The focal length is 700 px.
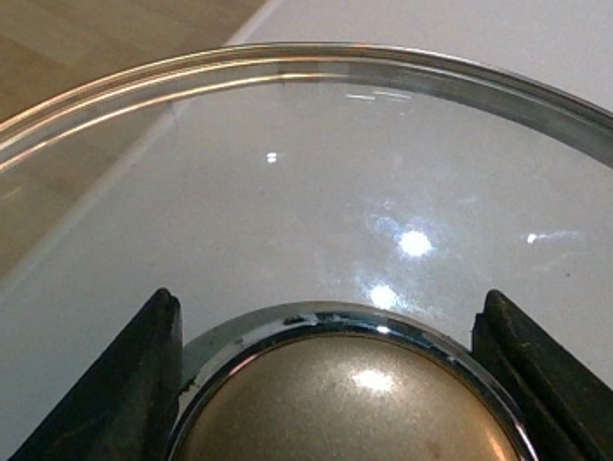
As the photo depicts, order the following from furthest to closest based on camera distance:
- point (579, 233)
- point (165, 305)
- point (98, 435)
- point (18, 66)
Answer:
point (18, 66) > point (579, 233) > point (165, 305) > point (98, 435)

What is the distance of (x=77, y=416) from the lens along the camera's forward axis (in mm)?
72

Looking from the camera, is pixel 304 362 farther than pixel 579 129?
No

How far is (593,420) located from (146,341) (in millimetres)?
50

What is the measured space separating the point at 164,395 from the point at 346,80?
0.118 m

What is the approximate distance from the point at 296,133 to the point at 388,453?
4.42 inches

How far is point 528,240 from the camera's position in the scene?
17.1cm

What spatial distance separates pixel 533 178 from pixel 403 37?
266 millimetres

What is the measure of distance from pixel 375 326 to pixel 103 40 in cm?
153.0

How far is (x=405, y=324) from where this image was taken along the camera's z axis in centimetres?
8.7

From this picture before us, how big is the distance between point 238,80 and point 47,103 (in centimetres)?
4.8

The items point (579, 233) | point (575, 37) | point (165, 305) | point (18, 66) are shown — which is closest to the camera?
point (165, 305)

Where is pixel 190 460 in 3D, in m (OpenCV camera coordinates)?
(-0.012, 0.024, 0.075)

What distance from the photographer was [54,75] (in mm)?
1421

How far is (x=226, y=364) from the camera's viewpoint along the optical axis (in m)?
0.081

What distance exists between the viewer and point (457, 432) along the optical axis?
0.080 meters

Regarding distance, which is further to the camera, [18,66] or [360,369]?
[18,66]

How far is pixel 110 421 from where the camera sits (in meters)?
0.071

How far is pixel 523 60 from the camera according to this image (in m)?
0.412

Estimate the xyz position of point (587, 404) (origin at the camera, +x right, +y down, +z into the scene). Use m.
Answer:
(0.031, 0.019, 0.079)

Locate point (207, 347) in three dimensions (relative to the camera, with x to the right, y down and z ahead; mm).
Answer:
(-13, 15, 89)

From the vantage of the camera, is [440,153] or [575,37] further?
[575,37]

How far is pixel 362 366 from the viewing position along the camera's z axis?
0.083 m
